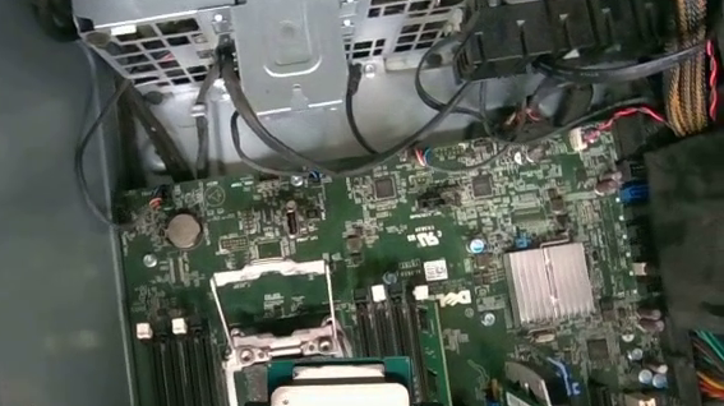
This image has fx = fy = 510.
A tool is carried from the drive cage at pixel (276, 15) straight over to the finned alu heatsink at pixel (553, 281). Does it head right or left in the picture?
right
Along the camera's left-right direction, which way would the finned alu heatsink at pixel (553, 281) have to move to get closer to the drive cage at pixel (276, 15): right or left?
left
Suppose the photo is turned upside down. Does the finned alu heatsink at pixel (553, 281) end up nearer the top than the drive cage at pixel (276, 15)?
yes
